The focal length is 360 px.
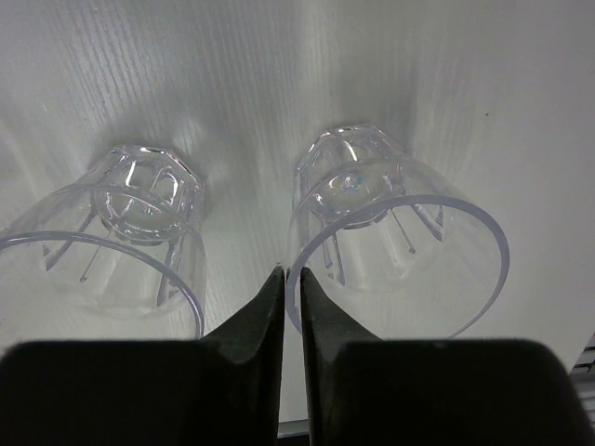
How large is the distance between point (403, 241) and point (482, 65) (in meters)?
0.106

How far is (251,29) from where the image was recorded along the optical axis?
160 millimetres

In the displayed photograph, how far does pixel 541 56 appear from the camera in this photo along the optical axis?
178 millimetres

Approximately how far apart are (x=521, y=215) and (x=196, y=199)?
20.5cm

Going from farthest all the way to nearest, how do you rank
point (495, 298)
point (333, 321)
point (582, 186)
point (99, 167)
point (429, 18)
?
point (495, 298) → point (582, 186) → point (99, 167) → point (429, 18) → point (333, 321)

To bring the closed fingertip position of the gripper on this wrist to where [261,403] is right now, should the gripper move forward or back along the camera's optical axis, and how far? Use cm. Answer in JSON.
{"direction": "back", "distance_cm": 7.3}

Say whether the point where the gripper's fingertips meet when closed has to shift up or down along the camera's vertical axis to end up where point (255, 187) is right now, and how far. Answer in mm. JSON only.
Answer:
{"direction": "up", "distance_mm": 41}

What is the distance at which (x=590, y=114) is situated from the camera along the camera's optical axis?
198 mm

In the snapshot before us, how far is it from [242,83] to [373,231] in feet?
0.374

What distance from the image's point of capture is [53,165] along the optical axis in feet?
0.617

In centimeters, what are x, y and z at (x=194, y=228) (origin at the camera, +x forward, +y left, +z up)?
(21.1, 5.9, -0.2)

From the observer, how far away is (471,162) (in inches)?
8.23

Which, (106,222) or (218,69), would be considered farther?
(106,222)

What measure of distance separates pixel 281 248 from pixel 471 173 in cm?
12.4

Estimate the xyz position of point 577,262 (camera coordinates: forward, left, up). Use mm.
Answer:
(267, -209, -29)

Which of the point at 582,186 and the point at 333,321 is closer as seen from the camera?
the point at 333,321

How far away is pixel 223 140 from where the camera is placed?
0.618 feet

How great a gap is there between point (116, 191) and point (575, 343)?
0.399 meters

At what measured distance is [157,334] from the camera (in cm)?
26.5

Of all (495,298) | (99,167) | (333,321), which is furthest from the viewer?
(495,298)

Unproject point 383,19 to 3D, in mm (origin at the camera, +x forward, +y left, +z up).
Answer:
(162, -39, 92)

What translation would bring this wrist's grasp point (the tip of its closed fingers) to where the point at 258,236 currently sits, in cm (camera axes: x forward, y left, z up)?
(7.7, 2.1, 1.3)

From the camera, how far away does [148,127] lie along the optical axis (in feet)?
0.595

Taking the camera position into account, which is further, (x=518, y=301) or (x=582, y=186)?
(x=518, y=301)

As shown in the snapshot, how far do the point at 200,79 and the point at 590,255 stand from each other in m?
0.293

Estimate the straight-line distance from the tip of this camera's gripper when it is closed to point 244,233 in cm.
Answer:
8.2

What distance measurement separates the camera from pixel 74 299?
0.774ft
